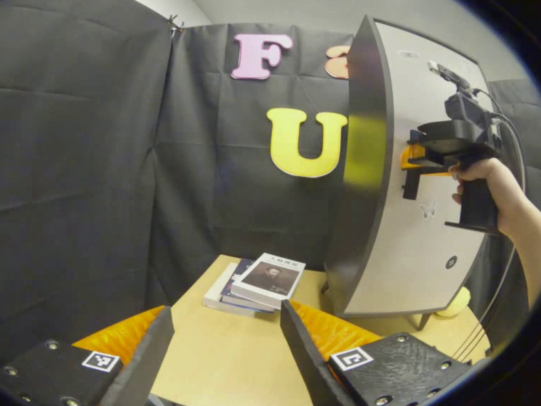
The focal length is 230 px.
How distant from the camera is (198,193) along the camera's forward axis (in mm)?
951

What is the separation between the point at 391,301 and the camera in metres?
0.479

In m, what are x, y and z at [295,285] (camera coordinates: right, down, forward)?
(0.085, 0.286, 0.655)

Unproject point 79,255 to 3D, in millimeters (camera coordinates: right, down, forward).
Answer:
(-648, 219, 561)

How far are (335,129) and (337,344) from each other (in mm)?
942

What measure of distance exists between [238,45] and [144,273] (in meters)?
1.335

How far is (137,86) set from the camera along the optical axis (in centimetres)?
70.4

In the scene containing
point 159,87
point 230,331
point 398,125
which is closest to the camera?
point 398,125

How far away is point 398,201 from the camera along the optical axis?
420mm

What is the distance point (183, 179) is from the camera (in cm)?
93.1

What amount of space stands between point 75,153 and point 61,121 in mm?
139

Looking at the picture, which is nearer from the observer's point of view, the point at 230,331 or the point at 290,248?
the point at 230,331

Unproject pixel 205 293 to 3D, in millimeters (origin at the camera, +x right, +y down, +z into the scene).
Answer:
(-210, 359, 703)

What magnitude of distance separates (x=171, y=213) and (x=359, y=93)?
91.1 centimetres

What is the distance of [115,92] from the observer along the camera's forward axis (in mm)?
614

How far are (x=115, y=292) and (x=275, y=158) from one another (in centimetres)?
92.9

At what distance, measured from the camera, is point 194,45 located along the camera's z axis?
33.84 inches

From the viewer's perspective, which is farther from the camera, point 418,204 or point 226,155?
point 226,155

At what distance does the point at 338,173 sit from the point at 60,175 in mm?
1047

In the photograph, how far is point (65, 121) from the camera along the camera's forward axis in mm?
456

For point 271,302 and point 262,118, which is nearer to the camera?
point 271,302

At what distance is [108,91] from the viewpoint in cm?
58.2

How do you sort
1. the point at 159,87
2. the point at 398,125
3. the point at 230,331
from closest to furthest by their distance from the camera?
the point at 398,125 < the point at 230,331 < the point at 159,87
